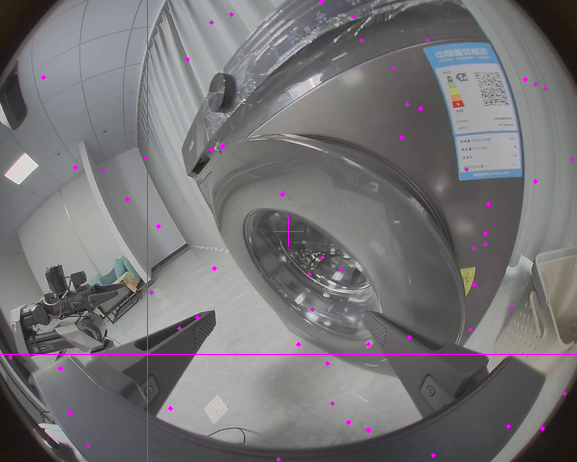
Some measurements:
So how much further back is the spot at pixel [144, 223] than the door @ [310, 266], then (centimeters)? about 208.6 centimeters
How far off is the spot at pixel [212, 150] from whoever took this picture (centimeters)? about 26.6 centimeters
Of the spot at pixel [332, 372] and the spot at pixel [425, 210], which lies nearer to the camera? the spot at pixel [425, 210]
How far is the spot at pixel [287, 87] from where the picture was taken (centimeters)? about 13.2 centimeters
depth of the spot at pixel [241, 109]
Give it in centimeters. about 17.5 centimeters
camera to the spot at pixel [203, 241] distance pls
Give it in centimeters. about 242.7 centimeters
